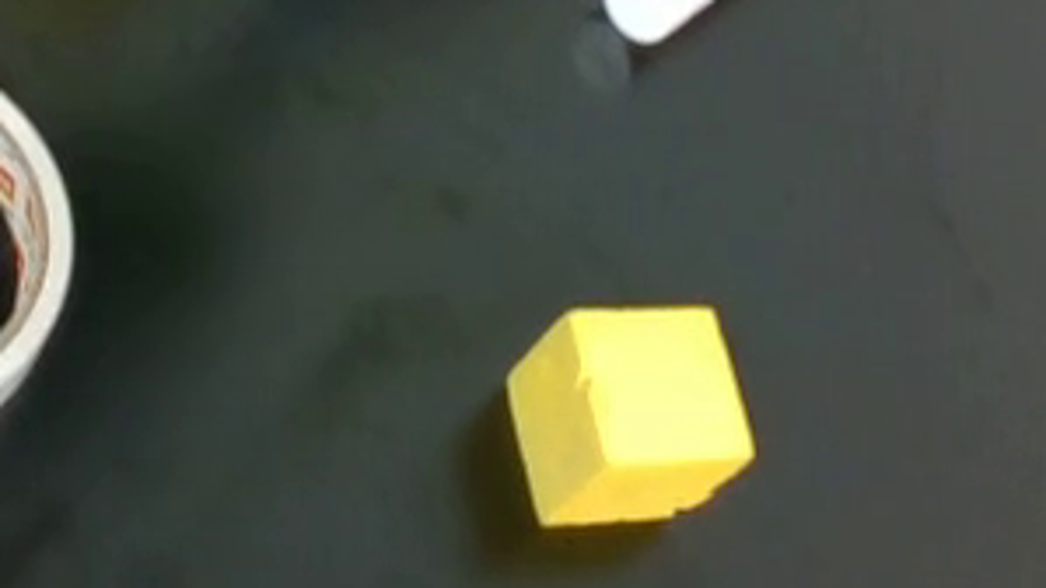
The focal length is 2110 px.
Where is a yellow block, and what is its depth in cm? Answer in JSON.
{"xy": [624, 400], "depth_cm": 45.5}
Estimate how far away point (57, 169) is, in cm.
45.2
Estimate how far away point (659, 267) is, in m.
0.525
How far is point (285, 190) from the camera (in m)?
0.496
